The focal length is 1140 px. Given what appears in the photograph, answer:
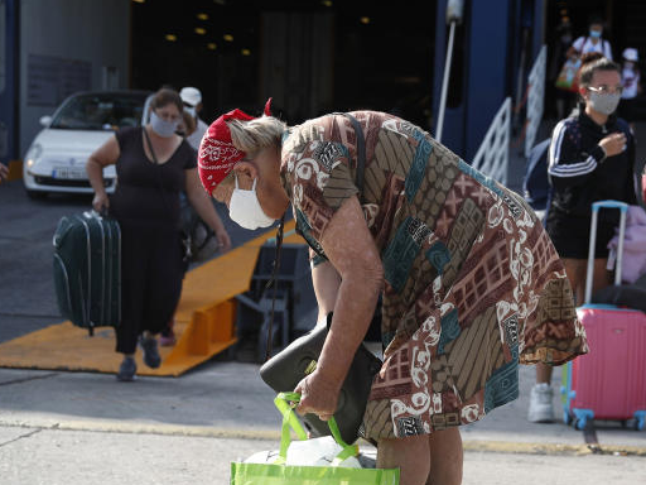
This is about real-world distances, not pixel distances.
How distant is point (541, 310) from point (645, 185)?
268cm

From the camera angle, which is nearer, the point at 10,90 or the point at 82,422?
the point at 82,422

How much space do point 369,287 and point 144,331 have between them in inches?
166

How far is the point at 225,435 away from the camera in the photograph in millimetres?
5438

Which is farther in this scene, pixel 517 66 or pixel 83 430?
pixel 517 66

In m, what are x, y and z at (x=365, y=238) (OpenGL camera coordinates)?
(0.11, 0.01, -2.93)

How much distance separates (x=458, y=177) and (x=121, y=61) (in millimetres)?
20134

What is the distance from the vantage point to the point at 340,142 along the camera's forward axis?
299cm

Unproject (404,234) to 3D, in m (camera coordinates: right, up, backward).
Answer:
(0.22, 0.02, -3.11)

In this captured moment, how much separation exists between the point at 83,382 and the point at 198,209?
4.14 feet

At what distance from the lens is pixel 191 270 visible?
33.7 feet

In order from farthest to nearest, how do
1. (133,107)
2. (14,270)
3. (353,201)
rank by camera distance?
1. (133,107)
2. (14,270)
3. (353,201)

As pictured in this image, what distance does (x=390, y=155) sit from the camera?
10.0 feet

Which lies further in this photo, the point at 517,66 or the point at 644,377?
the point at 517,66

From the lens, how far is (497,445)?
5.30 metres

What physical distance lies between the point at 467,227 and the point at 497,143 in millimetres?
9167

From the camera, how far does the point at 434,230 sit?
311cm

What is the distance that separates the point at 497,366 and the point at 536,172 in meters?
3.05

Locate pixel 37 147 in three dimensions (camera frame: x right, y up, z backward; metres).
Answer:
(-3.73, 1.24, -14.95)

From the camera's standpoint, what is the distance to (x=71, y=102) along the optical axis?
15893 millimetres

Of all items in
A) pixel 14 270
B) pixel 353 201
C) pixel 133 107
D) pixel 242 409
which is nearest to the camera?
pixel 353 201

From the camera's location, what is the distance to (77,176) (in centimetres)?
1464

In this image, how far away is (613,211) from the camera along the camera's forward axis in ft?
19.1
